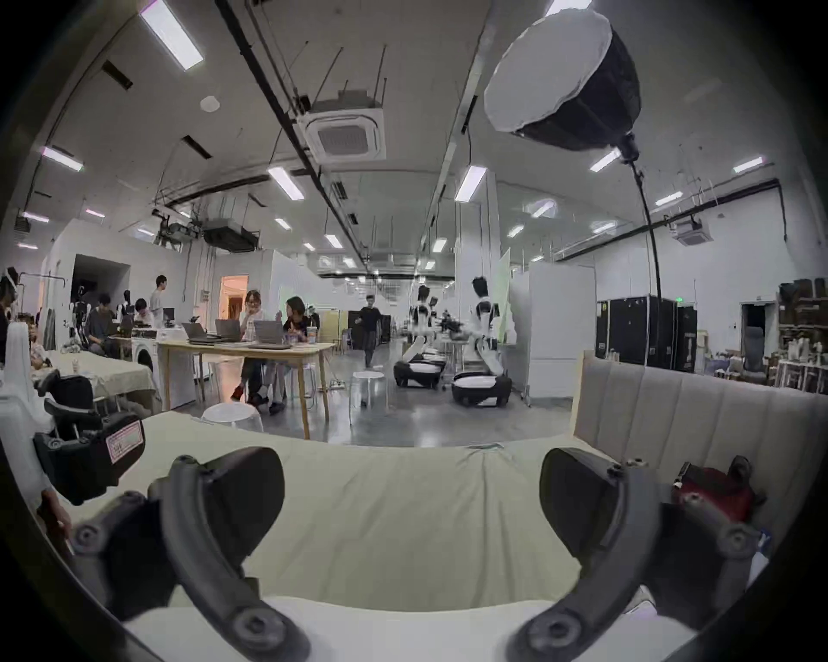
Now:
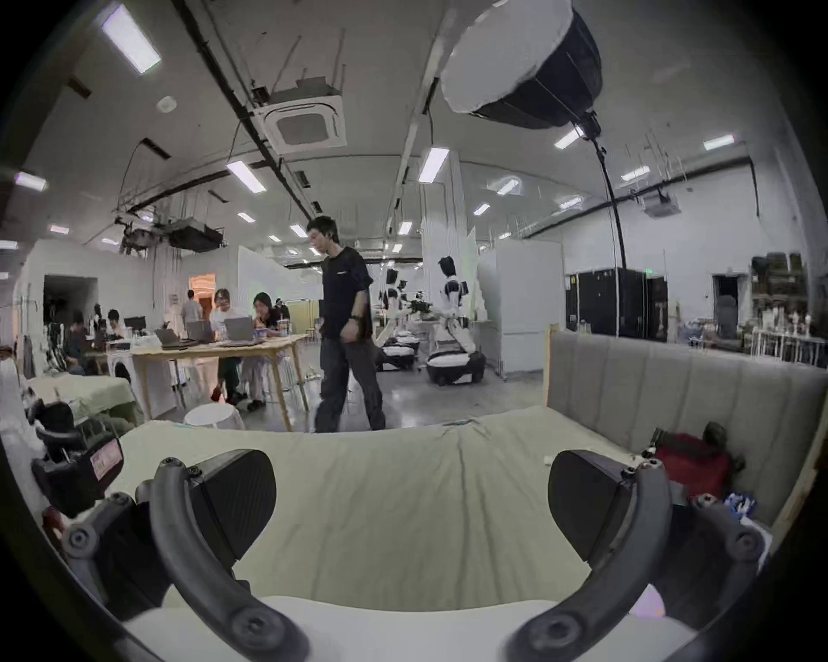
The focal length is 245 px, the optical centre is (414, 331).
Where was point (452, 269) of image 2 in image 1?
[484, 290]
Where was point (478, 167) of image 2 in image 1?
[514, 187]
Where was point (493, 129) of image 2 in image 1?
[532, 149]
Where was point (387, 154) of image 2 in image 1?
[425, 170]
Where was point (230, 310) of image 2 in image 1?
[260, 312]
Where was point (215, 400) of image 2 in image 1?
[236, 399]
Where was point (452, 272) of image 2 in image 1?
[484, 292]
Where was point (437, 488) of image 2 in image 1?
[457, 510]
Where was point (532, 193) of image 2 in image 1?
[566, 217]
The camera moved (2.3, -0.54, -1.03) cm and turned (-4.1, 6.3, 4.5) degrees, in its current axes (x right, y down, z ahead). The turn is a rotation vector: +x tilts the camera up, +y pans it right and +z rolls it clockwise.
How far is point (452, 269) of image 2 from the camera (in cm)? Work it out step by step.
Match in image 1: (484, 290)
Lens distortion: small
Corrected for the turn = (484, 290) rotated by (4.1, -6.3, -4.5) degrees = (452, 269)
Shift in x = 452 - 452 = 0 px, too small to triangulate
Estimated depth: about 290.9 cm
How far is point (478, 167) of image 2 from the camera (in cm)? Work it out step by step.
Match in image 1: (514, 187)
Lens distortion: too large to triangulate
Estimated depth: about 585.0 cm
